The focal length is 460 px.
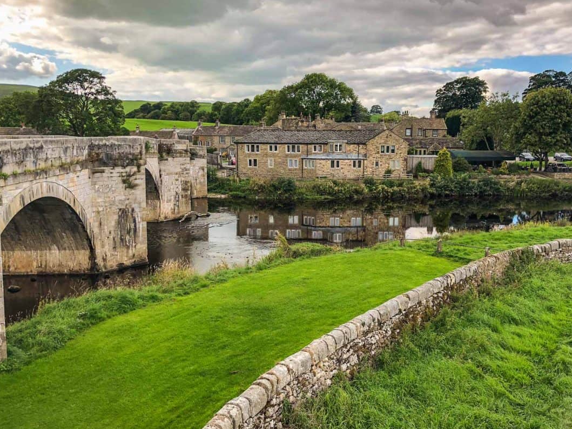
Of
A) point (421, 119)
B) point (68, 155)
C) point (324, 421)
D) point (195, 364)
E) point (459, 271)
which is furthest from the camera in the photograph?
point (421, 119)

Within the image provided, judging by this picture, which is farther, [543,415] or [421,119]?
[421,119]

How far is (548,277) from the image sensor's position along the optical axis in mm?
13498

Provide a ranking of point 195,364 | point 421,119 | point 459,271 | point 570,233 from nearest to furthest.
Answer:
1. point 195,364
2. point 459,271
3. point 570,233
4. point 421,119

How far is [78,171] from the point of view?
59.4 feet

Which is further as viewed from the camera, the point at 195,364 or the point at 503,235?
the point at 503,235

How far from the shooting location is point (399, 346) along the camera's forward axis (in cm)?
870

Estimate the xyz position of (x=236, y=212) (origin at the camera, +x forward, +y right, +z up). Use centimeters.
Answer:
(3876, -415, 16)

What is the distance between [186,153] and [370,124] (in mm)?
36289

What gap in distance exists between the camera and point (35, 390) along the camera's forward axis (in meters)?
8.90

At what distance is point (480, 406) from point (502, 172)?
163ft

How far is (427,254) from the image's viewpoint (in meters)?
18.5

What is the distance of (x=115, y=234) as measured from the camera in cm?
2066

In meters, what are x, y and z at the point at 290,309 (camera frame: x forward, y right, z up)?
(12.02, 0.11, -2.45)

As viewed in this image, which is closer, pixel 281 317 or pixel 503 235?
pixel 281 317

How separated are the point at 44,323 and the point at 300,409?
27.6 ft

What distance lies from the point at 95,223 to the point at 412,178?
120 feet

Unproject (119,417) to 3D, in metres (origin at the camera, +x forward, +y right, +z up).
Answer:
(7.69, -2.75, -3.37)

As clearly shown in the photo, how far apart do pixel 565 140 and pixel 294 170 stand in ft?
94.3

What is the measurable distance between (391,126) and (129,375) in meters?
75.3

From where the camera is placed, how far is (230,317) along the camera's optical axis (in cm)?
1172

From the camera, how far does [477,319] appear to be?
1022 centimetres

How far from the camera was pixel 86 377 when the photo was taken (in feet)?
30.2
